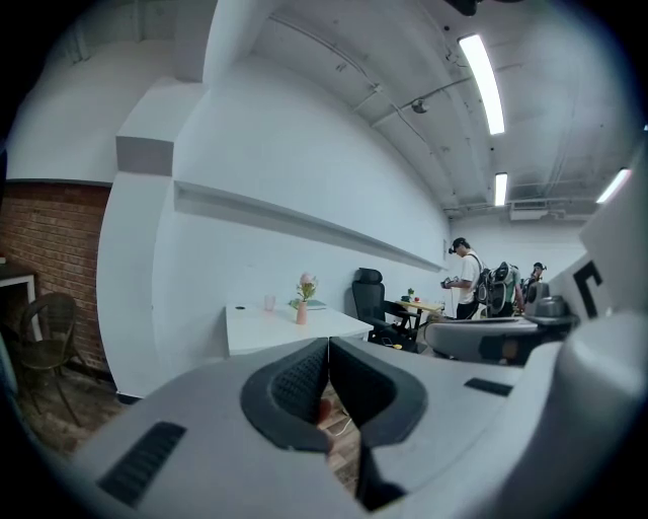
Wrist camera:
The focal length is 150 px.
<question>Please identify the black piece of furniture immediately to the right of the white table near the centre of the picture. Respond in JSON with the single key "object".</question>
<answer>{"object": "office chair"}</answer>
<question>Can you tell how far the vase seen at (301, 315) is from the camera?</question>
<answer>3 feet</answer>
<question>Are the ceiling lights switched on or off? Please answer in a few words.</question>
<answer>They are switched on.</answer>
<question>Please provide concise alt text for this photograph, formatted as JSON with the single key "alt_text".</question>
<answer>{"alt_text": "Wide-angle view past a gripper's black jaws into a white-walled room with a table holding a vase of flowers, a black office chair, and people in the background."}</answer>
<question>If you measured from the camera, would pixel (418, 224) or pixel (459, 226) be closer?</question>
<answer>pixel (418, 224)</answer>
